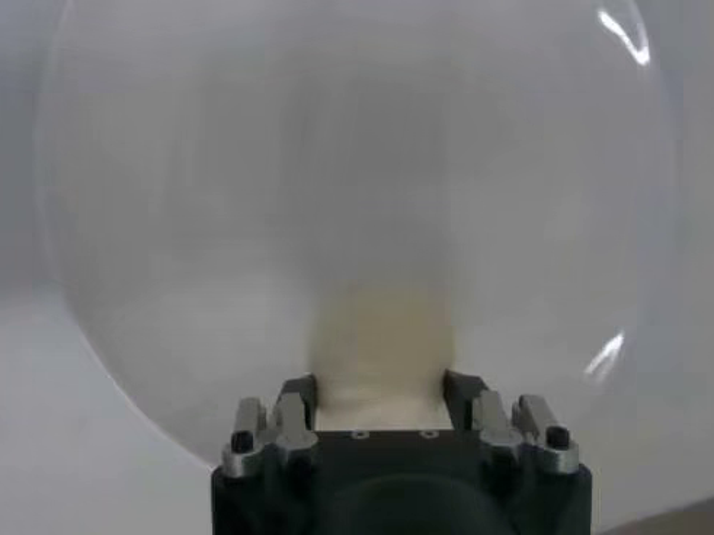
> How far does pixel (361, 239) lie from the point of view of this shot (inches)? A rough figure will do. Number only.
10
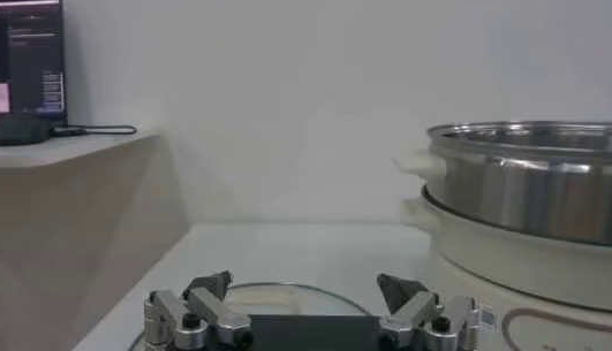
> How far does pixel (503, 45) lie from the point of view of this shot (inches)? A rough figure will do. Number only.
28
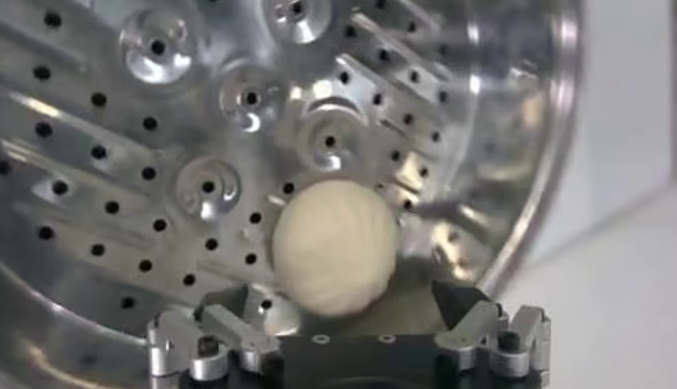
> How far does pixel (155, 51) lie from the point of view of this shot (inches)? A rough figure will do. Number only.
8
